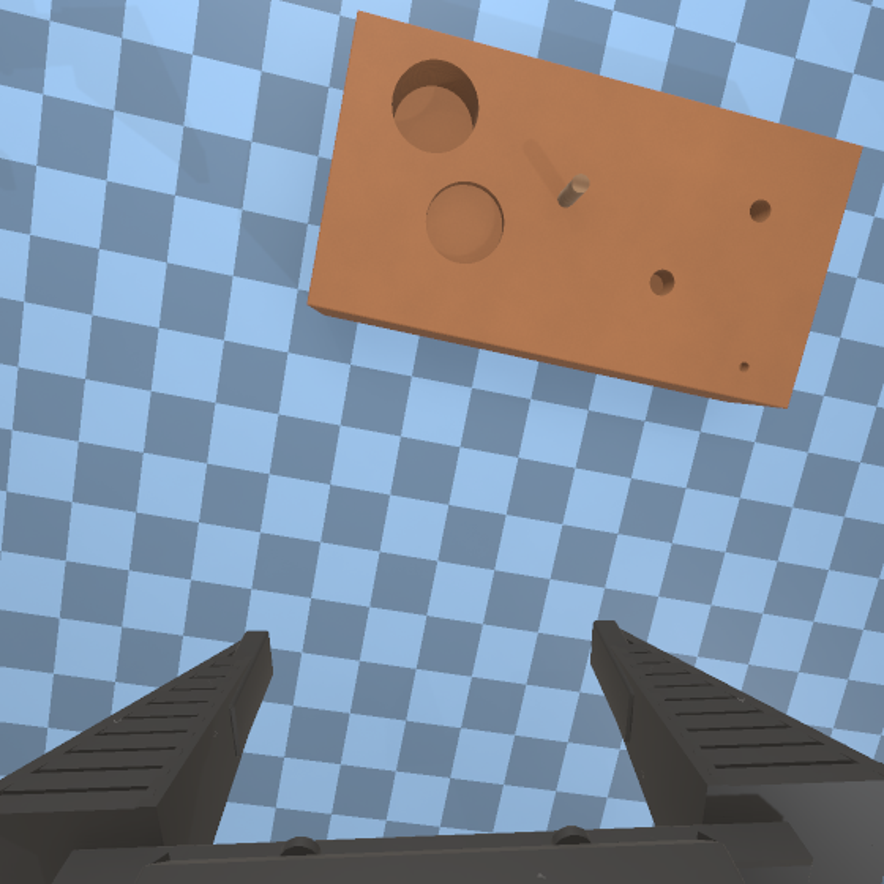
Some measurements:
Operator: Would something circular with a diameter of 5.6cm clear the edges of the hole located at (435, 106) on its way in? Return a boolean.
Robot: false
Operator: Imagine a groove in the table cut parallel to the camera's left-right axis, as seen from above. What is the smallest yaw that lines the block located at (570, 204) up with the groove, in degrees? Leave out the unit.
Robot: 12
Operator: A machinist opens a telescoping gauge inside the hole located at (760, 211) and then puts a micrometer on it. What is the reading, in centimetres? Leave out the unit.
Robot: 0.9
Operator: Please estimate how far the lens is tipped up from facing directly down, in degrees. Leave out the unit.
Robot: 9
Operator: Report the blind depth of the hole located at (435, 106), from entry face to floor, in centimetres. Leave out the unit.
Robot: 2.0
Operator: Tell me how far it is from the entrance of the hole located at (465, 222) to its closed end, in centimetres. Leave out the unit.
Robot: 0.4
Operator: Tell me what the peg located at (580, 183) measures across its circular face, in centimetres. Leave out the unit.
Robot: 0.7
